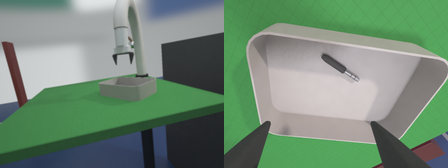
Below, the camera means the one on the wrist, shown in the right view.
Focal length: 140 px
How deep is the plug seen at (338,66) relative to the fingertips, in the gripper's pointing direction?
11.4 cm along the approach axis.
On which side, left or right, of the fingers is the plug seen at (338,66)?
My answer: right.
